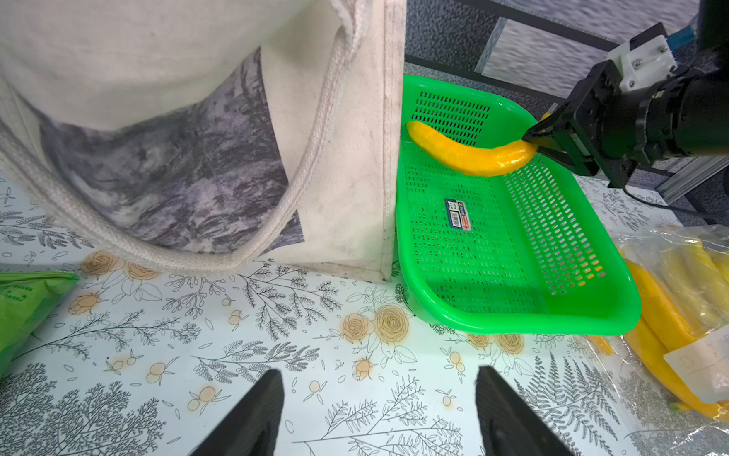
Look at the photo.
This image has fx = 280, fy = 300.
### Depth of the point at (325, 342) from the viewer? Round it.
Depth: 29 cm.

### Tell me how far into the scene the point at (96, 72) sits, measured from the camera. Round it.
I'd estimate 9 cm.

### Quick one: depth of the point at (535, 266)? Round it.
The depth is 39 cm.

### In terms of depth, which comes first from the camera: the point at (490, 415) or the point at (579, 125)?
Pretty sure it's the point at (490, 415).

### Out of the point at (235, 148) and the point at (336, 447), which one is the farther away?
The point at (336, 447) is deeper.

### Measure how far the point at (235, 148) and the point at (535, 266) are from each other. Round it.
roughly 40 cm

